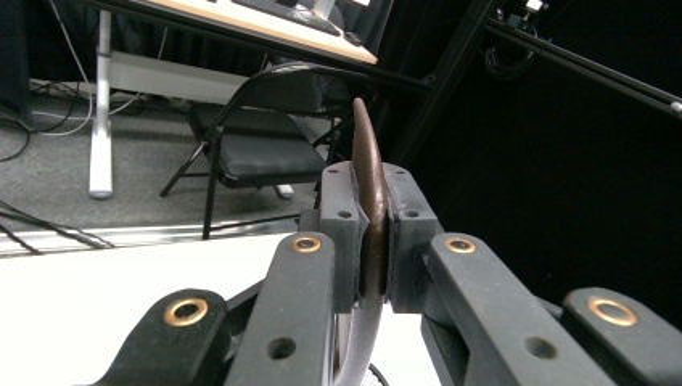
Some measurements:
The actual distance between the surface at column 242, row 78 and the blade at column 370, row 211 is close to 5.5 feet.
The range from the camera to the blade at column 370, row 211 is 0.3 feet.
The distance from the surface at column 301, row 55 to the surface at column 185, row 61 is 2.8 feet.
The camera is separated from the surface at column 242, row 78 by 5.3 feet.
